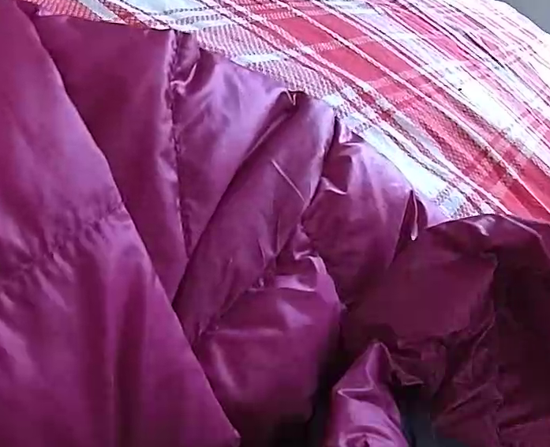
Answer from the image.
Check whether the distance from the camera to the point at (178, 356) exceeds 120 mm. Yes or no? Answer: no
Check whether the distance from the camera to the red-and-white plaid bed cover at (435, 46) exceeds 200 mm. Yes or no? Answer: yes
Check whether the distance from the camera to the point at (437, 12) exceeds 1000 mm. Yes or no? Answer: no
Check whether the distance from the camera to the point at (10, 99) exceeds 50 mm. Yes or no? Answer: yes
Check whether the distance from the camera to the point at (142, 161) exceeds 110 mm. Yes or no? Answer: no
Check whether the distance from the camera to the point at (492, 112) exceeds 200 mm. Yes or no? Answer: yes
